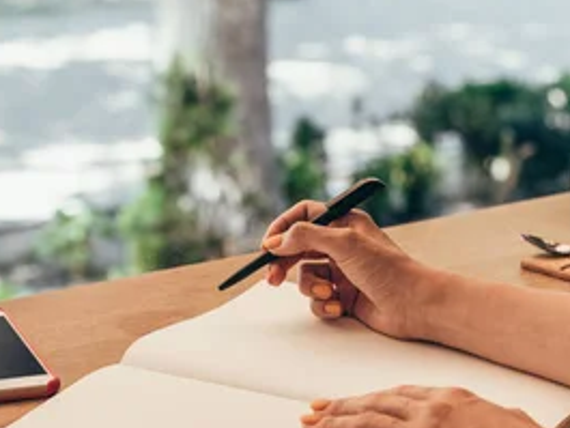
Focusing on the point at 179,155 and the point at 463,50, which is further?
the point at 463,50

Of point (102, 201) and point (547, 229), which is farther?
point (102, 201)

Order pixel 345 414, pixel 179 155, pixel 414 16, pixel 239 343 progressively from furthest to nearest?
1. pixel 414 16
2. pixel 179 155
3. pixel 239 343
4. pixel 345 414

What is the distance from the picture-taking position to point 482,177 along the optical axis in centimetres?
397

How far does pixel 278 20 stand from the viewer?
601 centimetres

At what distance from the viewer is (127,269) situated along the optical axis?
3.56 metres

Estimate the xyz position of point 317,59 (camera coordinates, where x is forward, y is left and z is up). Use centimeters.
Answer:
(554, -13, 63)

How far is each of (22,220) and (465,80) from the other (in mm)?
1423

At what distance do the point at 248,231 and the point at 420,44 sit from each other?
245 centimetres

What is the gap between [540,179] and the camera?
4027 mm

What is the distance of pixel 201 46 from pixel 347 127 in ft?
4.30

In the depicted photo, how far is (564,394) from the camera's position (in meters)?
1.09

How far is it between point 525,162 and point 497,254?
2598 millimetres

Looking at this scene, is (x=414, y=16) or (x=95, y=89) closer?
(x=95, y=89)

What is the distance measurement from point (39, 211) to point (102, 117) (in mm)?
780

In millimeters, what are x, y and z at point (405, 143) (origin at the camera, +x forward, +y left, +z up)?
(4199, -374, 221)

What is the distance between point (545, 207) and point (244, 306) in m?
0.52

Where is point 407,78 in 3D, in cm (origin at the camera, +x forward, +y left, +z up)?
(533, -48, 53)

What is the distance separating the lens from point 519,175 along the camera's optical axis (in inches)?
158

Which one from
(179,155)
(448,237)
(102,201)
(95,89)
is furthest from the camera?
(95,89)

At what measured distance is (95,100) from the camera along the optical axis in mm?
4953

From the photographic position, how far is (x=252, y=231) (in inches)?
141

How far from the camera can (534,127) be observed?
4.02m
